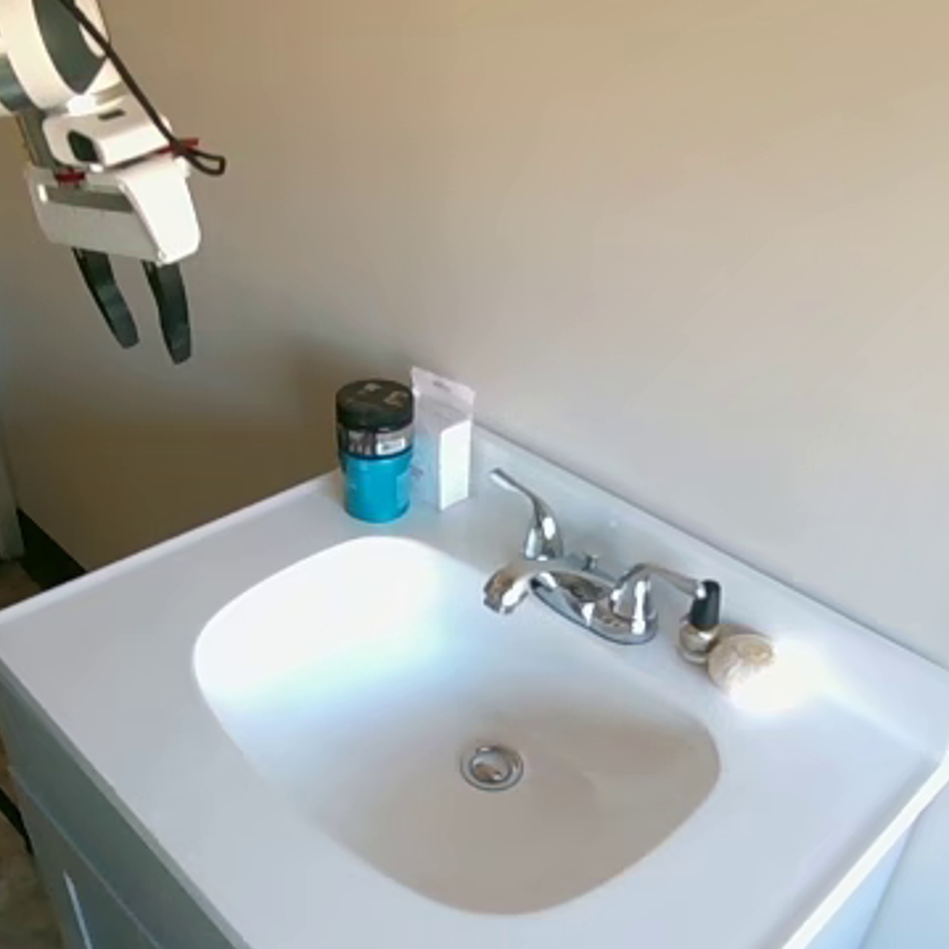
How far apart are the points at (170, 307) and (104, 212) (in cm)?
8.8
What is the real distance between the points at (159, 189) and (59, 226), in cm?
16.3
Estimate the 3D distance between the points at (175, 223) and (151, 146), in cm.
5.7
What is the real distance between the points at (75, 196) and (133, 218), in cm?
8.9
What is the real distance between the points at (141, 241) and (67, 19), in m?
0.17
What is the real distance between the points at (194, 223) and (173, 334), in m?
0.11
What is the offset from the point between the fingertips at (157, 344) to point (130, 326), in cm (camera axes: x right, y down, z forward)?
-3.0, -2.1, 2.0
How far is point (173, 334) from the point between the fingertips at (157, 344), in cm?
5.6
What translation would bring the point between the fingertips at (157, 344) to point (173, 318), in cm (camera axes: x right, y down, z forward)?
3.0, -1.2, -5.6
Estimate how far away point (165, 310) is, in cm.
85.5
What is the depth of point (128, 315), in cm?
93.5
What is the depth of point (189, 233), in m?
0.80
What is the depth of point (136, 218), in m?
0.79
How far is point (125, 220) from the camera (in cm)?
80.7
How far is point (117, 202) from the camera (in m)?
0.81
